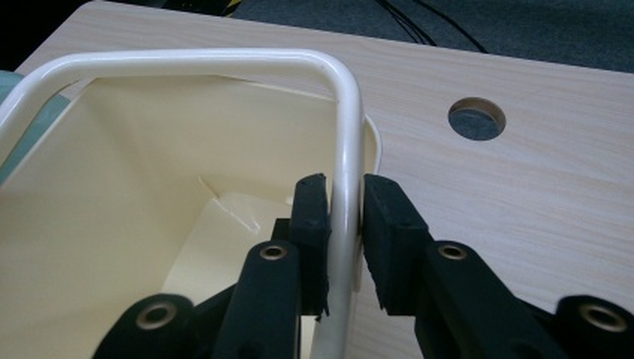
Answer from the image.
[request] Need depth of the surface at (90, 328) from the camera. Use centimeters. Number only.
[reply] 19.3
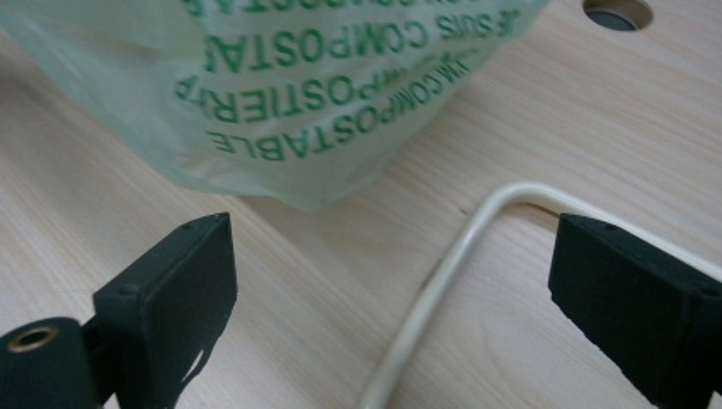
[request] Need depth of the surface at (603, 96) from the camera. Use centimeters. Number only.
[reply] 23.7
